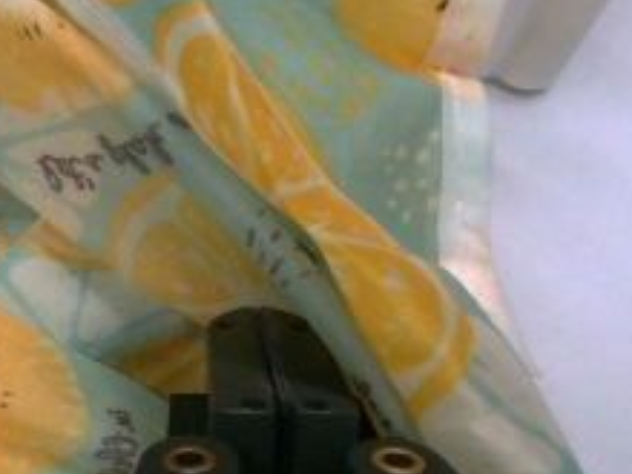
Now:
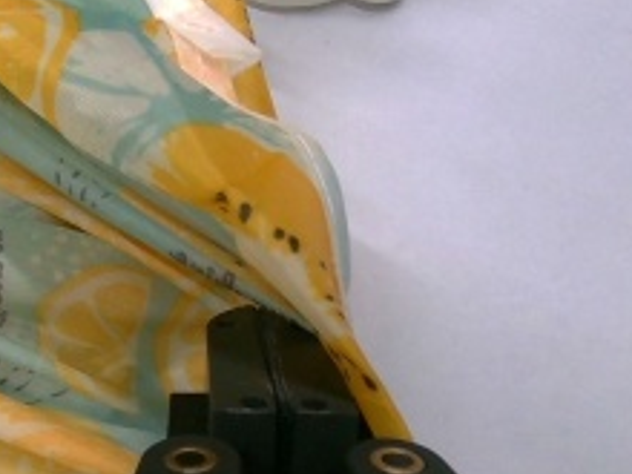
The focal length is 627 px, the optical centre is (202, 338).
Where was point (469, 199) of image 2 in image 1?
[625, 338]
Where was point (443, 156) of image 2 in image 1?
[596, 283]
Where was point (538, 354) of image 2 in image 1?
out of view
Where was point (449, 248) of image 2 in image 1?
[603, 396]
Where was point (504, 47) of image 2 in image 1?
out of view
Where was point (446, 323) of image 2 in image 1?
out of view
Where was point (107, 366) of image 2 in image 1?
out of view
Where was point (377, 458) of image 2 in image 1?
on the gripper
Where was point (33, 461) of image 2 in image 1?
out of view
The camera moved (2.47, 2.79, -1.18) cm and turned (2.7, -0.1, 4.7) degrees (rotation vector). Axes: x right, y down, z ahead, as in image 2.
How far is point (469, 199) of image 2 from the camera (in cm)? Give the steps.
Match in image 1: (625, 338)
Lens distortion: small
Corrected for the turn = (625, 338) rotated by (-2.7, 0.1, -4.7) degrees = (626, 333)
Disparity in x = 626 - 469 = 157 px
Pixels from centre = 626 - 202 = 424 px
Depth = (focal length · move right - pixels from centre · move ahead) / disparity = (627 · 2.47 - 424 · (-1.18)) / 157 = (1548.69 - (-500.32)) / 157 = 2049.01 / 157 = 13.1 cm
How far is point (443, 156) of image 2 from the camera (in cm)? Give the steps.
Match in image 1: (596, 283)
Lens distortion: small
Corrected for the turn = (596, 283) rotated by (-2.7, 0.1, -4.7) degrees = (591, 281)
Disparity in x = 591 - 443 = 148 px
Pixels from centre = 591 - 202 = 389 px
Depth = (focal length · move right - pixels from centre · move ahead) / disparity = (627 · 2.47 - 389 · (-1.18)) / 148 = (1548.69 - (-459.02)) / 148 = 2007.71 / 148 = 13.6 cm
